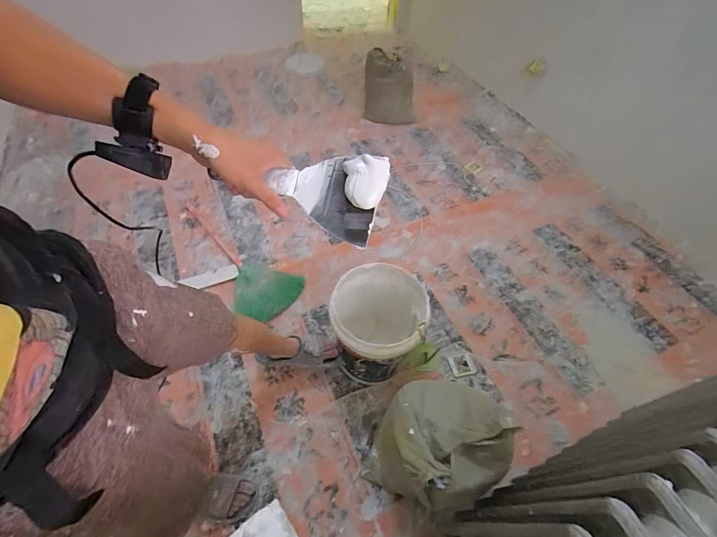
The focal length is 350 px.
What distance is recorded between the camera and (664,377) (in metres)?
1.368

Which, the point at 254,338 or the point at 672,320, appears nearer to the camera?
the point at 254,338

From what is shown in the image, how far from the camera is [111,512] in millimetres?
490

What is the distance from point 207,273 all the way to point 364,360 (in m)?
0.830

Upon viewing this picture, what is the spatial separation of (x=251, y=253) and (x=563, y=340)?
1.380 meters

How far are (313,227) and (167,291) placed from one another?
46.95 inches

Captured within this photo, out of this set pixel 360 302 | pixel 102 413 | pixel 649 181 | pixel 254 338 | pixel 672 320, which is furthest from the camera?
pixel 649 181

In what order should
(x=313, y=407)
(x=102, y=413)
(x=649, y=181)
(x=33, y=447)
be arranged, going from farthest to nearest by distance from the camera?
1. (x=649, y=181)
2. (x=313, y=407)
3. (x=102, y=413)
4. (x=33, y=447)

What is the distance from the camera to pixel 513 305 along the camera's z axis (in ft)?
4.962

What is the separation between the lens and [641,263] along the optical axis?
5.514 feet

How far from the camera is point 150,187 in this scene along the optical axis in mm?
1819

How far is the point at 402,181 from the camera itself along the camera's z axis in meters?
1.953

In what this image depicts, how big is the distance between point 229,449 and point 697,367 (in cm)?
176.6

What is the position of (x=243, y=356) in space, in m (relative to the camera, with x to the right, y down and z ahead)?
(-0.427, 0.328, 1.318)

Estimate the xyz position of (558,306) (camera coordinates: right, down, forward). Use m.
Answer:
(0.860, 0.164, 1.527)

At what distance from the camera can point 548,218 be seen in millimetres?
1828

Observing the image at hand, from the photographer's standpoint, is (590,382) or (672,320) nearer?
(590,382)

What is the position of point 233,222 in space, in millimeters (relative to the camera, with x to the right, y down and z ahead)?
(-614, -230, 1748)

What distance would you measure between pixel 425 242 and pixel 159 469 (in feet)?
4.500

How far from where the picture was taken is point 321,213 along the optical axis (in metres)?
0.447

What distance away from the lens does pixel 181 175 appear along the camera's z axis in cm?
193.8

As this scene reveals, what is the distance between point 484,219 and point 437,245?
32.3cm
